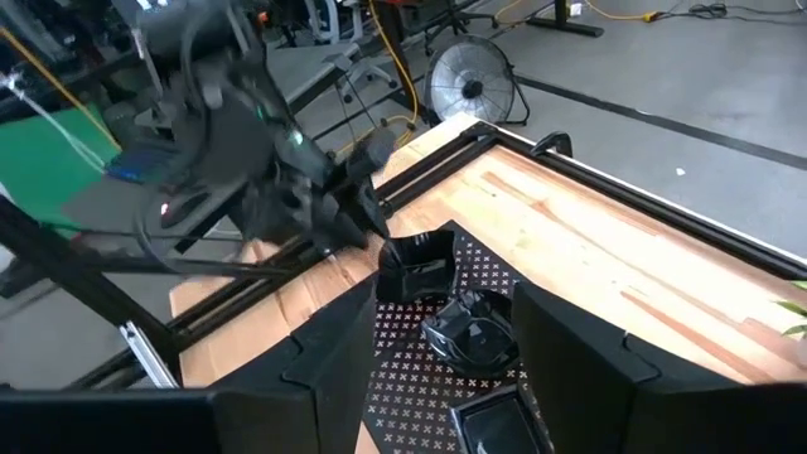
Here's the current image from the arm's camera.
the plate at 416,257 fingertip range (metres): 0.38
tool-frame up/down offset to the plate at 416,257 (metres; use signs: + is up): -0.15
